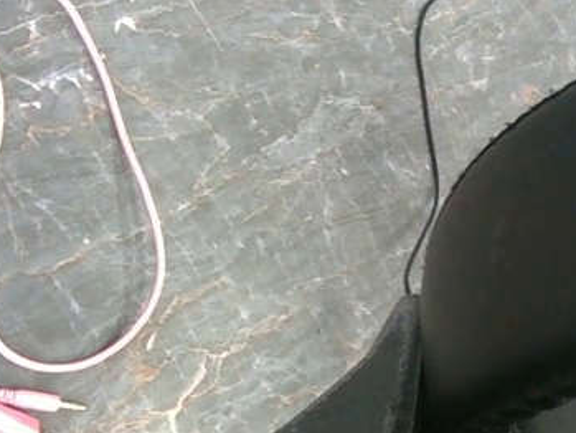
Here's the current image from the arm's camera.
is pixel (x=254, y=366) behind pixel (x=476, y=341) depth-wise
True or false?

True.

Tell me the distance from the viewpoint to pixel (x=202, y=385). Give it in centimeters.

42.5

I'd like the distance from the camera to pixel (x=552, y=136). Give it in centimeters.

7.5

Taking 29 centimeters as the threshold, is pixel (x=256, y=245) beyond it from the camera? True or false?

True.

